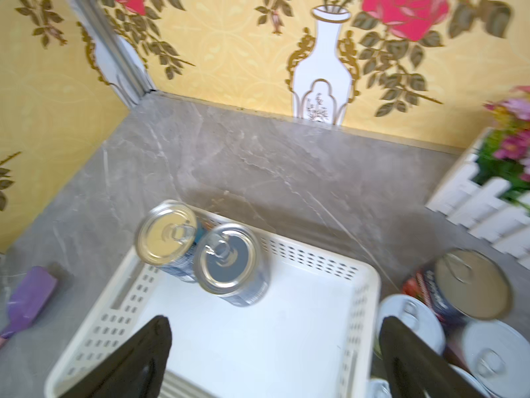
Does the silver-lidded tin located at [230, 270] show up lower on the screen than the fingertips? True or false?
false
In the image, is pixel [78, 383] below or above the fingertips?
below
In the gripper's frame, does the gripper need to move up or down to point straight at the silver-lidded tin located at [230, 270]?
down
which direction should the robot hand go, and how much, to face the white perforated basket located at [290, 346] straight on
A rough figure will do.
right by 25 millimeters and down by 231 millimeters
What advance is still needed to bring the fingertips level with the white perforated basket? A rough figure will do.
139 millimeters
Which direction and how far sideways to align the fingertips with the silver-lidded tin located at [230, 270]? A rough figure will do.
left by 52 millimeters
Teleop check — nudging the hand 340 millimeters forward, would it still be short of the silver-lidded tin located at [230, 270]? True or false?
false
